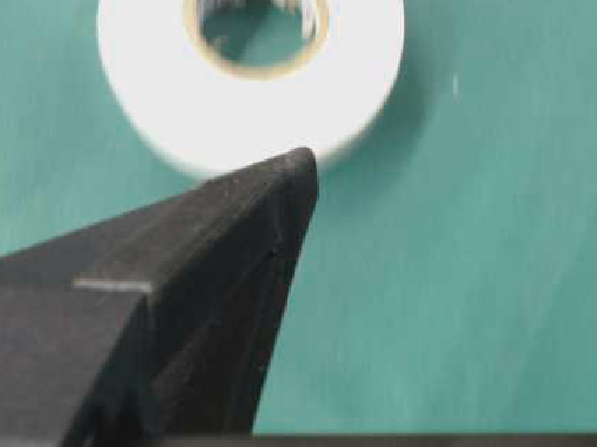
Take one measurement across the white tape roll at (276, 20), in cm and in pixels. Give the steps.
True size ≈ 7.6 cm
Opposite edges: (98, 40), (401, 7)
Size in the image = √((401 − 98)² + (40 − 7)²) = 305 px
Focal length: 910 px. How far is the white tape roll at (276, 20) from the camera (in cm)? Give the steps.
Depth = focal length × true size / size in the image = 910 × 7.6 / 305 = 22.7 cm
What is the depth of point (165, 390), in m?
0.117
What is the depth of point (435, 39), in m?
0.257
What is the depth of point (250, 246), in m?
0.120
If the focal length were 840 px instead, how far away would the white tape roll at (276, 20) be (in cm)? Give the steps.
Depth = focal length × true size / size in the image = 840 × 7.6 / 305 = 20.9 cm
